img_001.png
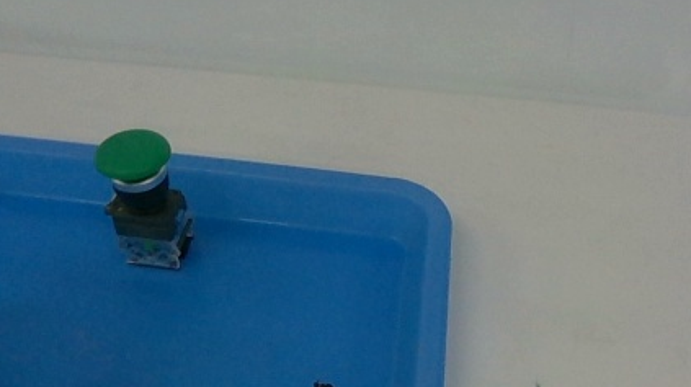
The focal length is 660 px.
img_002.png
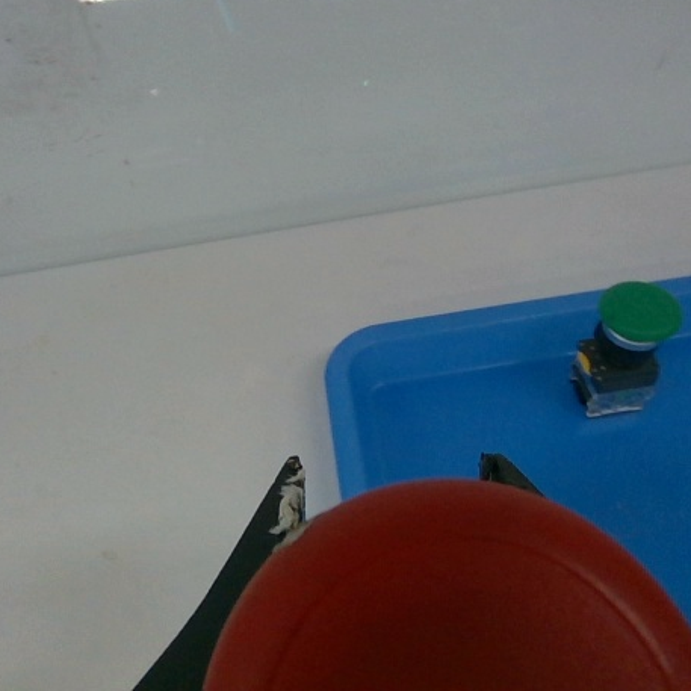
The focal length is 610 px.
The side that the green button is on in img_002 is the right.
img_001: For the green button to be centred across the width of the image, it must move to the right.
